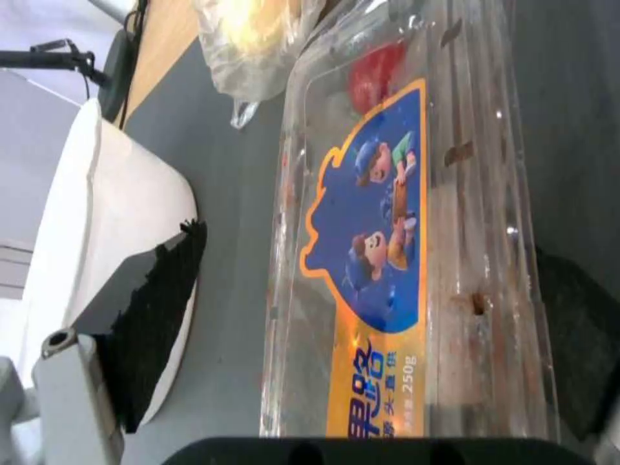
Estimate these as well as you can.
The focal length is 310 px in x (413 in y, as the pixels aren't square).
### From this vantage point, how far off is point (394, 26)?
Approx. 13.4 cm.

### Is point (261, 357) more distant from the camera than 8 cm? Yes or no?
Yes.

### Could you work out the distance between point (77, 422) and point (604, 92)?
Approx. 17.2 cm.

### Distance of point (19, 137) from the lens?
Approx. 87.7 cm.

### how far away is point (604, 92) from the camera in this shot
Approx. 11.2 cm.

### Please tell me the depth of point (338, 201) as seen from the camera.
Approx. 13.5 cm.

